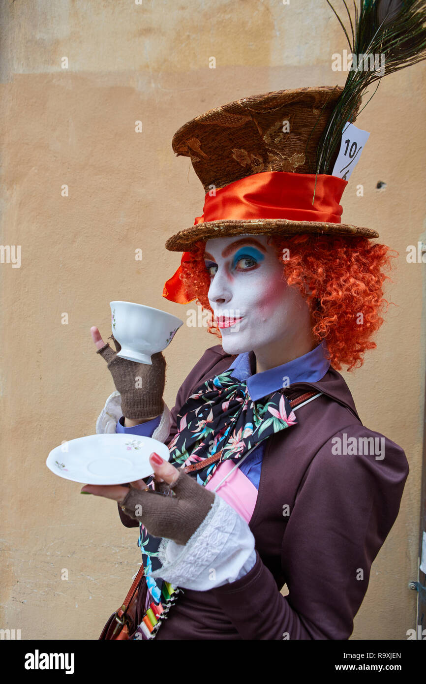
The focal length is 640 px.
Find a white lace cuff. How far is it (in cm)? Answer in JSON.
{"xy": [209, 552], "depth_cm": 79.3}
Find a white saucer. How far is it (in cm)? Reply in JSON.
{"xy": [106, 459], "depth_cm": 90.6}
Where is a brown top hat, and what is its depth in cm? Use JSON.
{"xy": [264, 168], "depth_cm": 95.5}
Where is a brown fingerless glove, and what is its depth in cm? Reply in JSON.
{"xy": [170, 509], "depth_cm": 78.4}
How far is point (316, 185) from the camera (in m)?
0.933
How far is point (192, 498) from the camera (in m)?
0.793
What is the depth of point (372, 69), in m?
0.904
